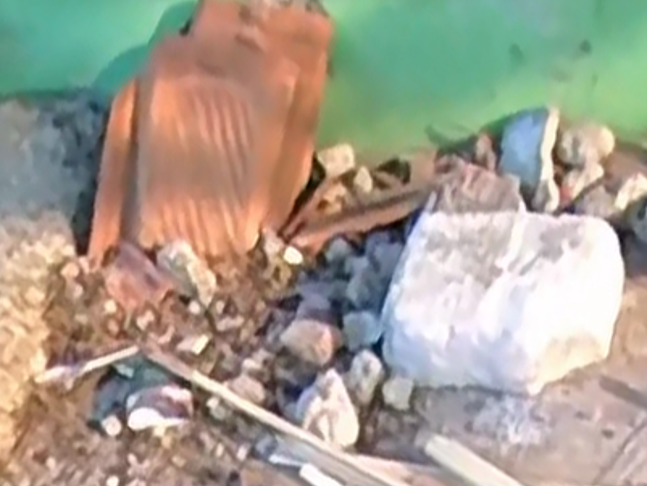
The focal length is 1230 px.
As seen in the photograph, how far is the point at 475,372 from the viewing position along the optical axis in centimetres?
128.6

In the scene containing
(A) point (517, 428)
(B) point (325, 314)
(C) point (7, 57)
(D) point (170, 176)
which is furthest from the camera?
(C) point (7, 57)

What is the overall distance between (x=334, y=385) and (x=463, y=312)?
0.503ft

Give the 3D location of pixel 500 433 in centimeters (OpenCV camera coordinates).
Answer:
(17.8, 19.1, 122.4)

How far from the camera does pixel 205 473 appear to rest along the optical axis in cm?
127.6

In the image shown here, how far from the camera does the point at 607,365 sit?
126.3 centimetres

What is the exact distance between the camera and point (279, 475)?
1229 mm

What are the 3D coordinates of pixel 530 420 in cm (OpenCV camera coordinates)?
(20.9, 18.0, 123.2)

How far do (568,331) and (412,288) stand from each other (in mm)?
173

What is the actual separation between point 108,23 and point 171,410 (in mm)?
664

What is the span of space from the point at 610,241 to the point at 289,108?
455mm

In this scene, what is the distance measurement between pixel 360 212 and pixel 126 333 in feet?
1.148

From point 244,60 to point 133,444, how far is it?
543 millimetres

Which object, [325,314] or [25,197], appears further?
[25,197]

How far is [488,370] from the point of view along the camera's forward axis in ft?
4.192

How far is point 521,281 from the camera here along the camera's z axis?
4.227ft

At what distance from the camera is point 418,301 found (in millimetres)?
1299

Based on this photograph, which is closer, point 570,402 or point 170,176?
point 570,402

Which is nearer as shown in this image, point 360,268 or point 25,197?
point 360,268

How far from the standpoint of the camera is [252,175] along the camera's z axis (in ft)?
5.167

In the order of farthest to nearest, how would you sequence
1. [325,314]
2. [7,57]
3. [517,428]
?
[7,57]
[325,314]
[517,428]

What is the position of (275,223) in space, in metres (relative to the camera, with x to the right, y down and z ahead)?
(-0.062, -0.025, 1.613)

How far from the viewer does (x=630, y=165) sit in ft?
5.280
